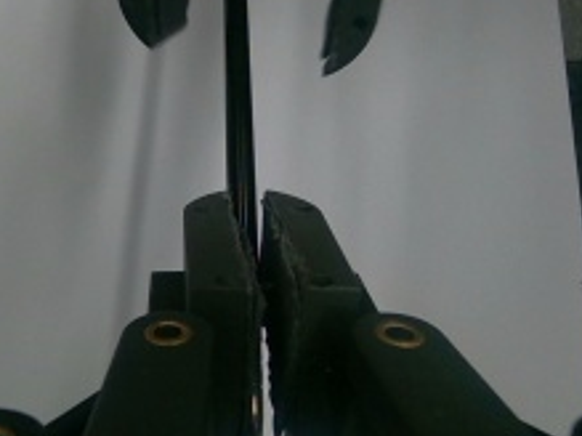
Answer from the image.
(1) distance from camera to the surface at (386, 70)? Roughly is fine.
Solution: 24 centimetres.
(2) What distance is the surface at (25, 362) from the camera at? Roughly is fine.
Solution: 19 centimetres.
(3) I'm trying to tell which is farther from the camera, the surface at (317, 373) or the surface at (49, 418).
Solution: The surface at (49, 418).
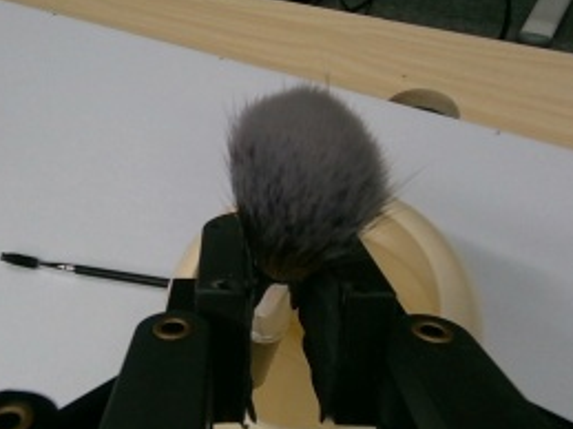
(4) distance from camera to the surface at (171, 197)? Roughly is fine.
Solution: 30 centimetres.
(5) What distance is the fluffy grey makeup brush located at (308, 178) from the camera at? Roughly is fine.
Solution: 8 centimetres.
(6) I'm trying to tell which is farther from the camera, the surface at (175, 363) or the cream ribbed holder located at (432, 273).
Solution: The cream ribbed holder located at (432, 273).
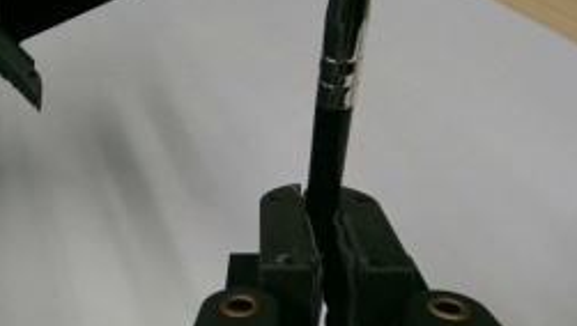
(7) distance from camera to the pen located at (336, 86)? Roughly is fine.
Solution: 8 centimetres.
(8) What distance is the surface at (355, 212) from the camera at? Roughly is fine.
Solution: 10 centimetres.
(9) I'm trying to tell which is farther from the camera, the surface at (72, 171) or the surface at (483, 164).
Solution: The surface at (72, 171).
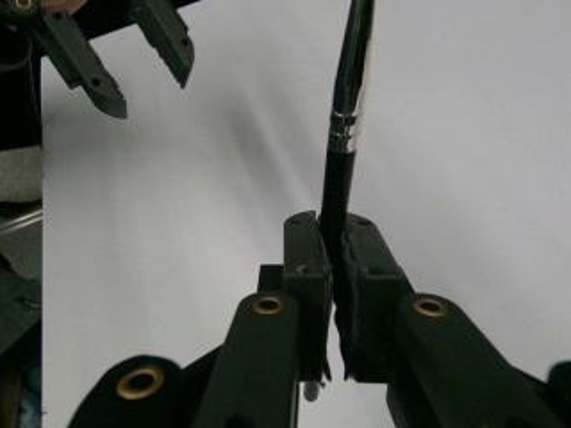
(10) distance from camera to the pen located at (343, 134)? Roughly is fine.
Solution: 8 centimetres.
(11) What distance is the surface at (131, 81) from the camera at? Roughly is fine.
Solution: 40 centimetres.
(12) I'm trying to tell which is farther from the camera, the surface at (566, 261) or the surface at (545, 106).
Solution: The surface at (545, 106).
